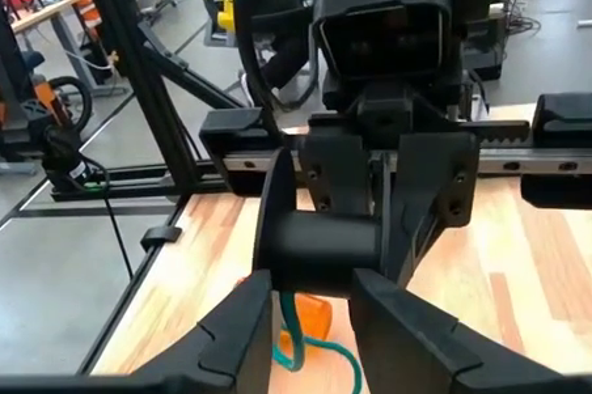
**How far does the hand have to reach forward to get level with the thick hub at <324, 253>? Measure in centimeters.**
1.9 centimeters.

